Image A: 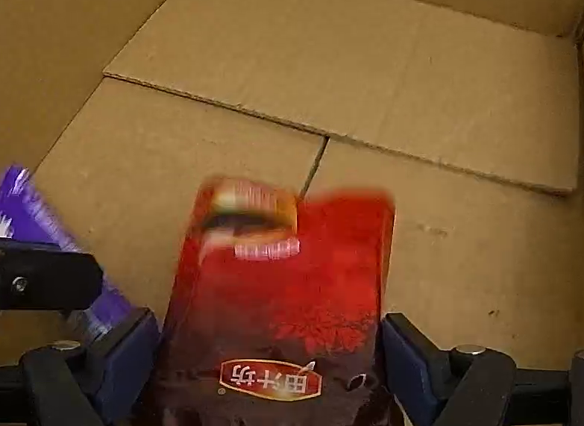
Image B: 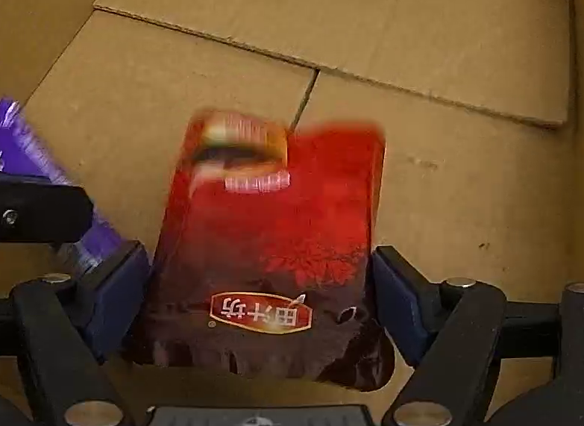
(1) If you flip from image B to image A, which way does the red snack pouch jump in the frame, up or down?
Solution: down
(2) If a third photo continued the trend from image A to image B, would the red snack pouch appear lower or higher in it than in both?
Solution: higher
